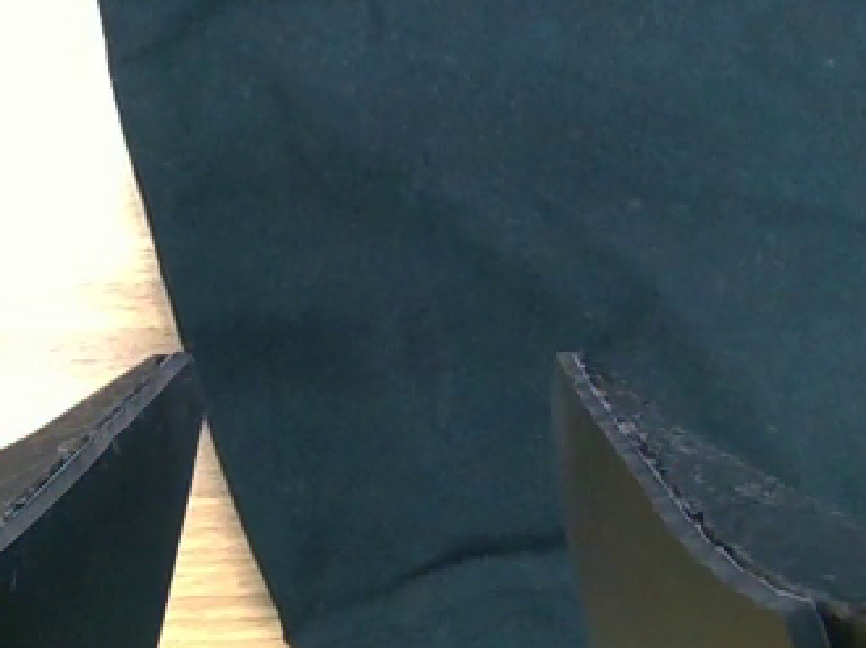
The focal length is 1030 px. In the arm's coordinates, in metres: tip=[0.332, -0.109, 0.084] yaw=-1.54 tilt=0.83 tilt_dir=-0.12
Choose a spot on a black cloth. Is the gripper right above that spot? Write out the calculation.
Black cloth: pixel (725, 6)
Where the gripper would land: (335, 317)
Gap right in the picture: about 0.085 m
Gap up in the picture: about 0.065 m
Picture right, in the arm's axes = (cos(yaw), sin(yaw)) = (cos(-1.54), sin(-1.54)) = (0.031, -1.000)
Picture up, in the arm's axes = (-sin(yaw), cos(yaw)) = (1.000, 0.031)
Move = gap right * picture right + gap up * picture up = 0.085 * (0.031, -1.000) + 0.065 * (1.000, 0.031) = (0.068, -0.083) m
Goal = tip + move = (0.332, -0.109) + (0.068, -0.083) = (0.400, -0.192) m
Distance to move = sqrt(0.068^2 + (-0.083)^2) = 0.107 m
Lined up (within 0.02 m)? 0.107 >= 0.02, so no
